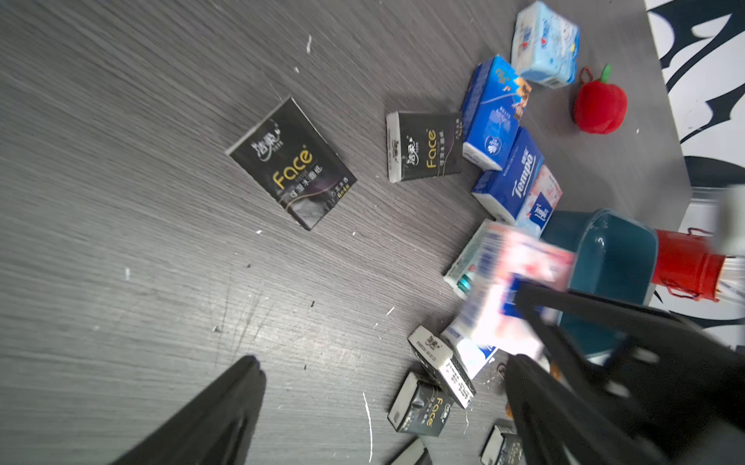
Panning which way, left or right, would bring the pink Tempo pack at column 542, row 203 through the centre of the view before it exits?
Right.
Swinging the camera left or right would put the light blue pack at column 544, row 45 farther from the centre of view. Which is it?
Left.
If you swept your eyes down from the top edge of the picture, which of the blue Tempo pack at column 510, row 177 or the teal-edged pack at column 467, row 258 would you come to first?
The blue Tempo pack.
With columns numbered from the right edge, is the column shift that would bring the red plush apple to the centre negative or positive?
Positive.
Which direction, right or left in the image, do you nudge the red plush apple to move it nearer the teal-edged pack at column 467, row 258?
Left.
